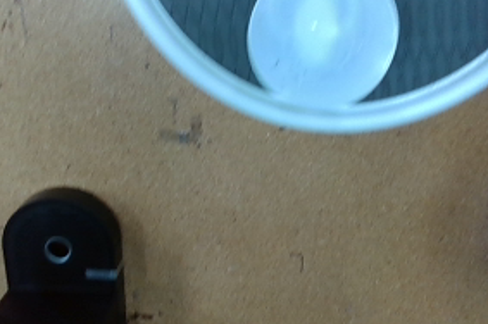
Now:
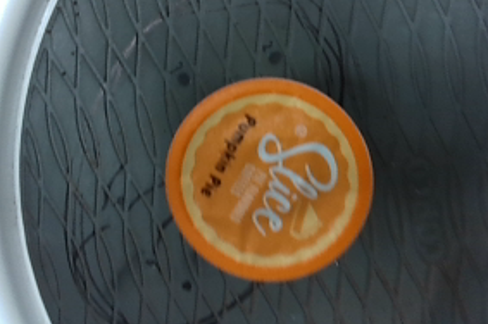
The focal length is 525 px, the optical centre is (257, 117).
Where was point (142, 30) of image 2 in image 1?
out of view
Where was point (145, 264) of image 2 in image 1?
out of view
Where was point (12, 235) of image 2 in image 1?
out of view
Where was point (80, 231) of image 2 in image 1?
out of view
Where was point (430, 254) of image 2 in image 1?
out of view
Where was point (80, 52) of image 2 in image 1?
out of view
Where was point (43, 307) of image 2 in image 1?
out of view
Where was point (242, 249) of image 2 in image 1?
out of view
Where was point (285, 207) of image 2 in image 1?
out of view
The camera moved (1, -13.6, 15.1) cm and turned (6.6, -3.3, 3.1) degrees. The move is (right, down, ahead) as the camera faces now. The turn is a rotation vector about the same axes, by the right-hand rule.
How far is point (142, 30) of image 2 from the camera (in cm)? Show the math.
Match in image 1: out of view, so can't triangulate
Depth ≈ 16.9 cm
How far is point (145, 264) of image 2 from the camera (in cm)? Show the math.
Match in image 1: out of view, so can't triangulate
Depth ≈ 18.3 cm
